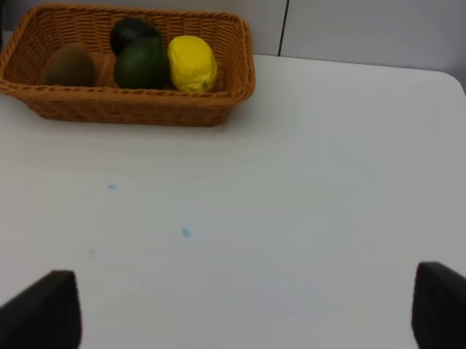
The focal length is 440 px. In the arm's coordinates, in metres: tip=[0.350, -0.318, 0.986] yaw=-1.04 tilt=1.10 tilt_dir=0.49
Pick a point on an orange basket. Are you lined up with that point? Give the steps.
Orange basket: at (124, 105)
Going straight down, the gripper lands: below the picture
Offset right in the picture ≈ -0.108 m
Offset up in the picture ≈ 0.343 m
Picture right, in the arm's axes = (cos(yaw), sin(yaw)) = (cos(-1.04), sin(-1.04)) = (0.506, -0.862)
Picture up, in the arm's axes = (-sin(yaw), cos(yaw)) = (0.862, 0.506)
Move = offset right × picture right + offset up × picture up = -0.108 × (0.506, -0.862) + 0.343 × (0.862, 0.506) = (0.241, 0.267) m
New position = tip + move = (0.350, -0.318) + (0.241, 0.267) = (0.591, -0.051) m
Distance to move = √(0.241² + 0.267²) = 0.360 m
Lined up (within 0.02 m)? 0.360 ≥ 0.02, so no
